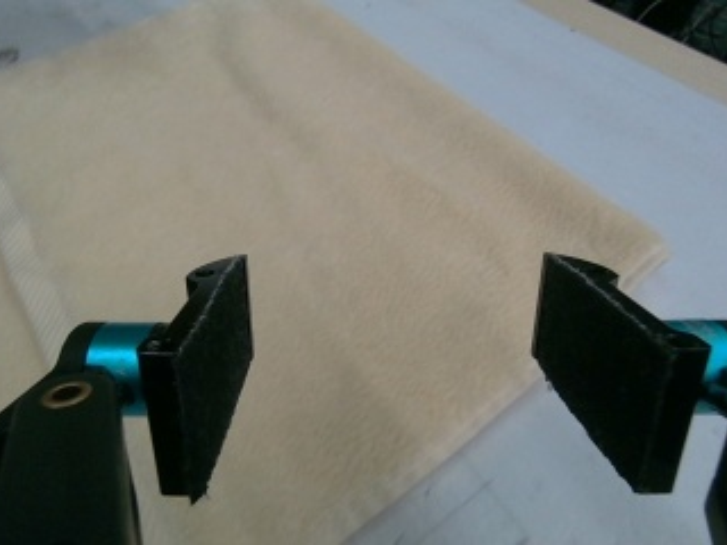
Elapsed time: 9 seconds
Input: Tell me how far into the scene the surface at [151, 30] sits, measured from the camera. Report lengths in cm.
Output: 35.5 cm.
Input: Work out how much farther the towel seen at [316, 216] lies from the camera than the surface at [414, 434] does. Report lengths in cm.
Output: 6.3 cm.
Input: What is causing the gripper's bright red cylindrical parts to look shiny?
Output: The gripper's shiny cylindrical parts are actually blue, not red.
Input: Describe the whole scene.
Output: A wrist camera looks down at a pale surface with a soft, light-coloured item laid across it. Two dark gripper jaws stand open on the left and right, with nothing held between them.
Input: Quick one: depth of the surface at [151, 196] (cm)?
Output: 25.2 cm.
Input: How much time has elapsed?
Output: 9 seconds
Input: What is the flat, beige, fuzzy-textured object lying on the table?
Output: A folded towel
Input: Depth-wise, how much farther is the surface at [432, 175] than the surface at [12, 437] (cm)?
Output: 20.6 cm.
